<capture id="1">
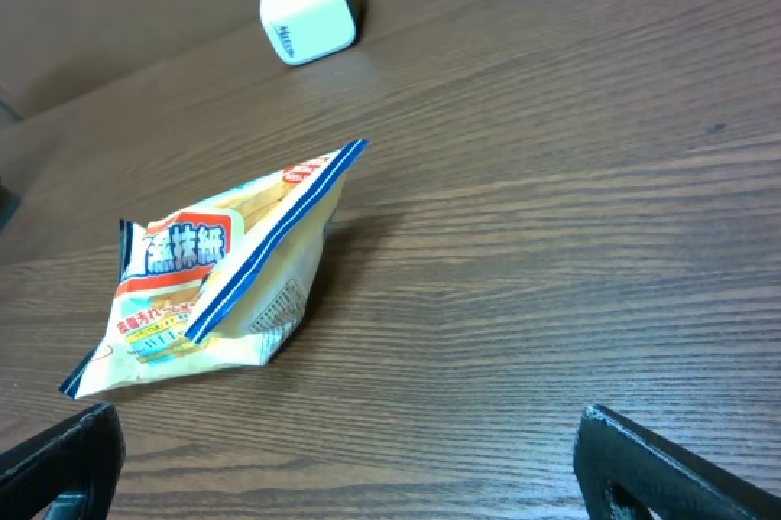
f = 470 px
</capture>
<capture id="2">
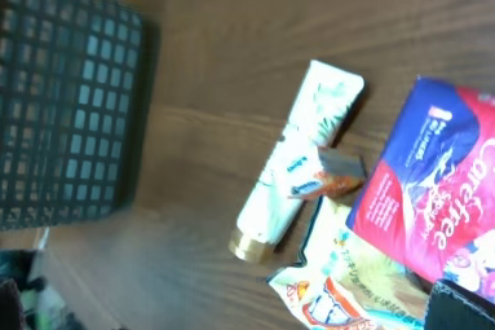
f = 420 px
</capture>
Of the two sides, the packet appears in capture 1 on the left.
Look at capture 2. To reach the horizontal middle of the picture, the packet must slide left.
